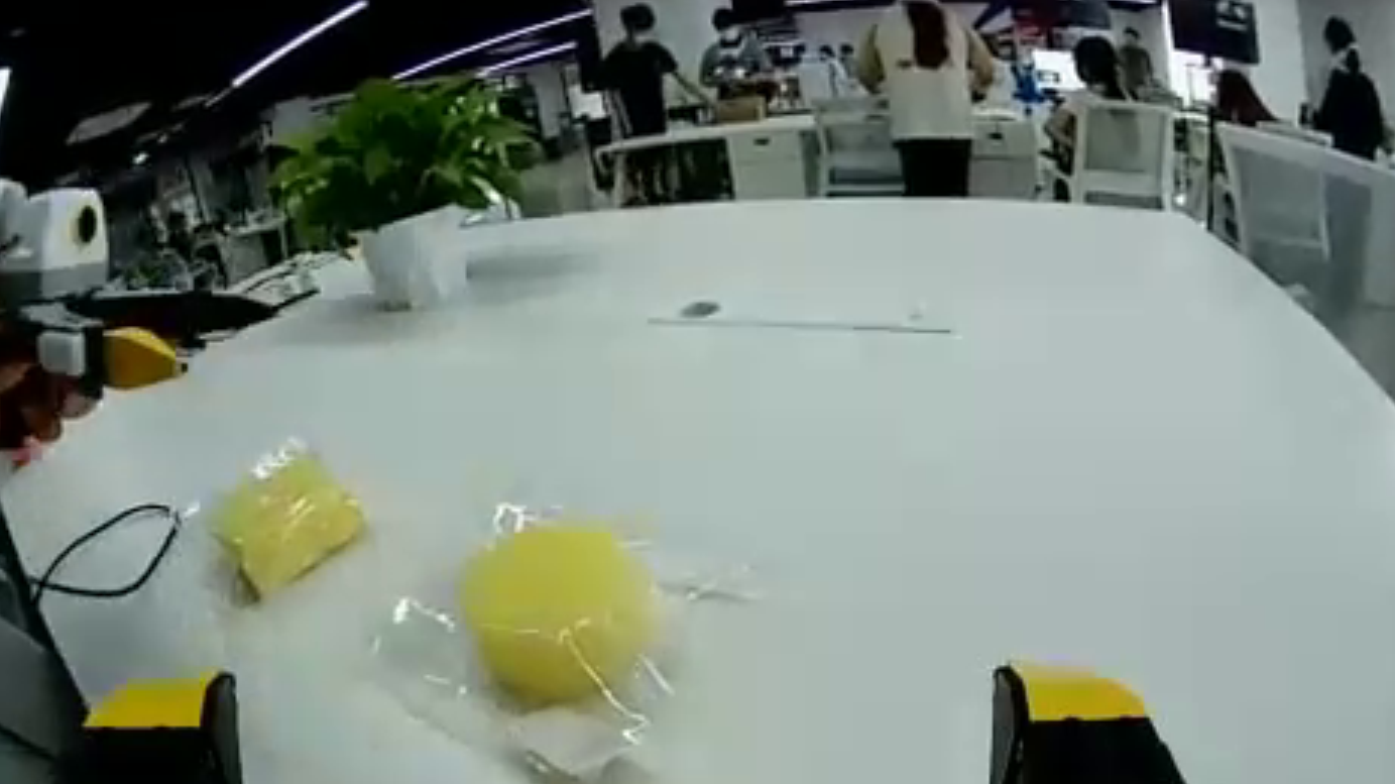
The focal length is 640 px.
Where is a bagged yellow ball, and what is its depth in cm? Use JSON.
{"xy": [558, 609], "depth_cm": 23.9}
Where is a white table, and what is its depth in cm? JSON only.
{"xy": [1096, 443], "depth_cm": 31.1}
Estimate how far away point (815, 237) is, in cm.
83.7
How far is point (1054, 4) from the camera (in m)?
2.08
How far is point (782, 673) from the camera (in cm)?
23.4
